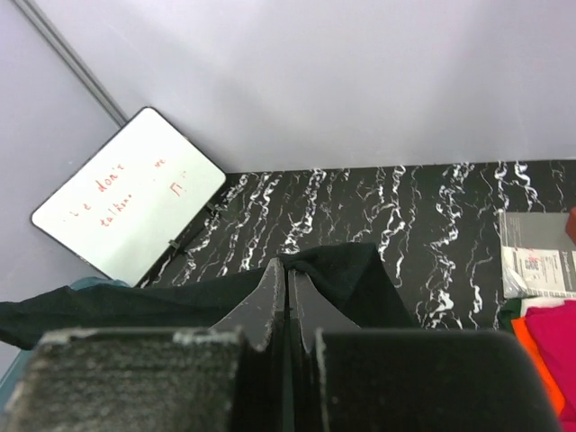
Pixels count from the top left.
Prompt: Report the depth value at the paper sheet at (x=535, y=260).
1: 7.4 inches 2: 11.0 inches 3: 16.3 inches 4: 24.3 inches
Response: 4

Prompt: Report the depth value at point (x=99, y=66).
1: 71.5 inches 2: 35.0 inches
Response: 2

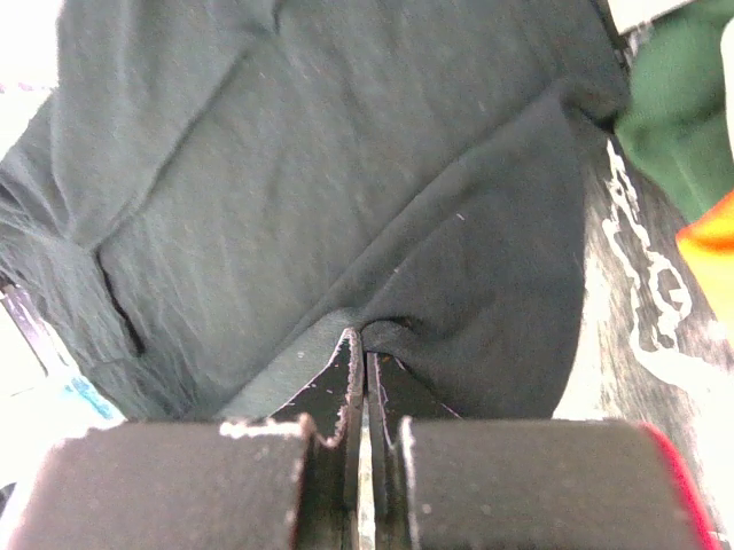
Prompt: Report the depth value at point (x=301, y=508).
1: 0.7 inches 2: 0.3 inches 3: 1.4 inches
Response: 3

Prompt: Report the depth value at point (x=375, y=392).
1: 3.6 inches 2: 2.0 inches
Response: 1

